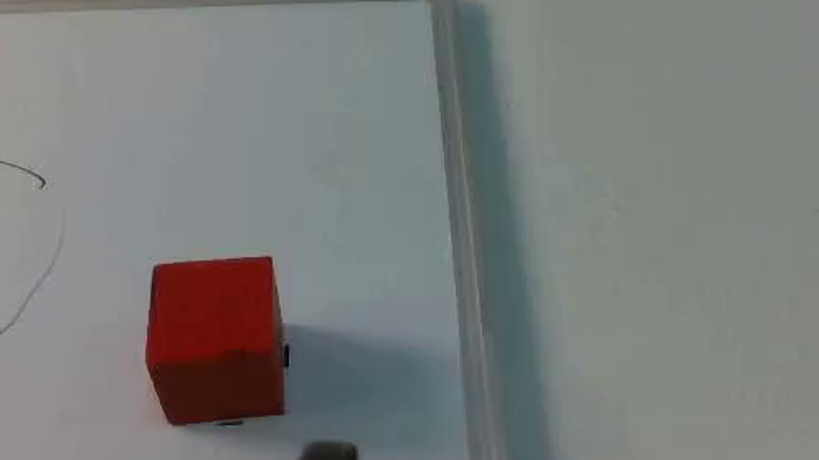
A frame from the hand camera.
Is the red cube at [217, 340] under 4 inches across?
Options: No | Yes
Yes
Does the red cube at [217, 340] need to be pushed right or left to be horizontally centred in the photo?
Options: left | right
right
